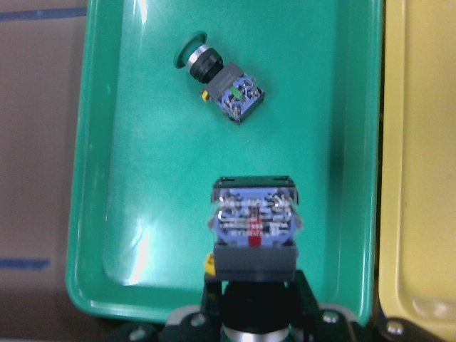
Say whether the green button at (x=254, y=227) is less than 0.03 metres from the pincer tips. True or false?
False
